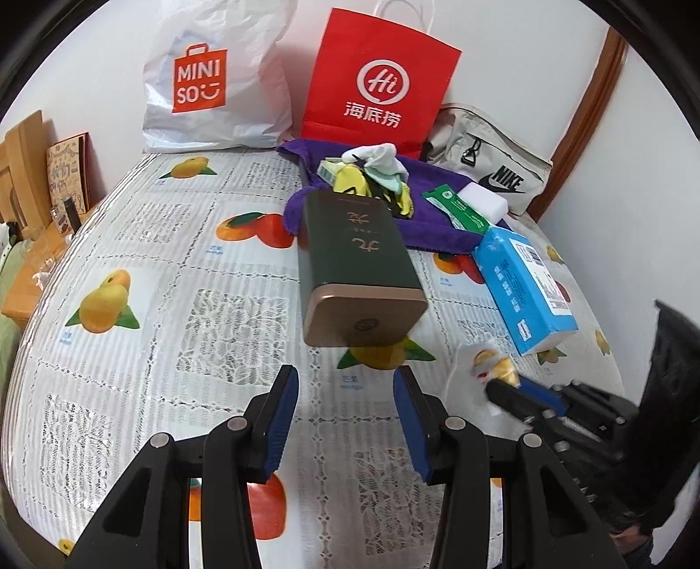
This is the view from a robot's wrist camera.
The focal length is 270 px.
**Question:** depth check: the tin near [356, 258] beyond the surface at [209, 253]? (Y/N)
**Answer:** N

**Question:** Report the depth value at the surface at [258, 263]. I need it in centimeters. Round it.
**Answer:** From where the picture was taken, the surface at [258, 263] is about 23 centimeters away.

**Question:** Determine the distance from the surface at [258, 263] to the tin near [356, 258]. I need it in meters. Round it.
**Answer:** Measured point to point, the surface at [258, 263] and the tin near [356, 258] are 0.10 meters apart.

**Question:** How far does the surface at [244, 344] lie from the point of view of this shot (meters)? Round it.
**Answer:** Along the camera's viewing axis, the surface at [244, 344] is 0.18 meters out.

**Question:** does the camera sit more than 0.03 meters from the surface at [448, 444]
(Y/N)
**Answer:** Y

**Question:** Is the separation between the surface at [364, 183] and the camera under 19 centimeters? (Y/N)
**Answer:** N

